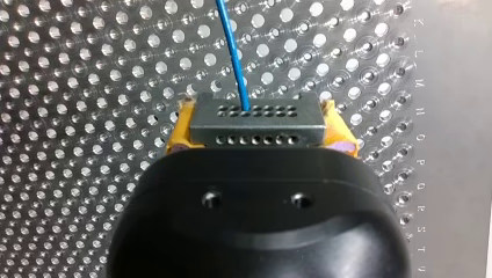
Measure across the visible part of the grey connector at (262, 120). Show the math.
Physical span ~ 4.7 cm
Endpoints: (190, 120), (323, 120)
Apparent span = 323 - 190 = 133 px
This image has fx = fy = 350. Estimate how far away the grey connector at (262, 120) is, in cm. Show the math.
Depth = focal length * physical span / apparent span = 350 * 4.7 / 133 = 12.4 cm
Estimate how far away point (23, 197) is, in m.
0.350
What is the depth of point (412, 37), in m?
0.229
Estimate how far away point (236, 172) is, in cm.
8.3
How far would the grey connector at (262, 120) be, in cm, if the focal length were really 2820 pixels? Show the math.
Depth = focal length * physical span / apparent span = 2820 * 4.7 / 133 = 99.7 cm
